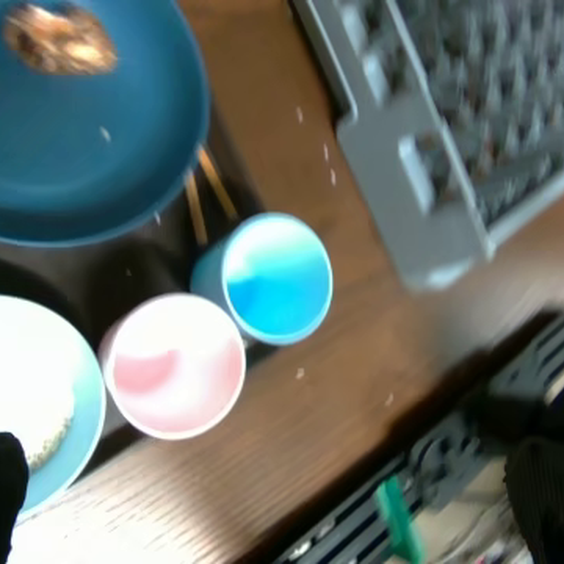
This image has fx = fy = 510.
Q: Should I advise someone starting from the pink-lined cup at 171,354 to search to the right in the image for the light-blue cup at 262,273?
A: yes
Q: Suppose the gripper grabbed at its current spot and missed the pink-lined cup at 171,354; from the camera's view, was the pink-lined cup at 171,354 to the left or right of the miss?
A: left
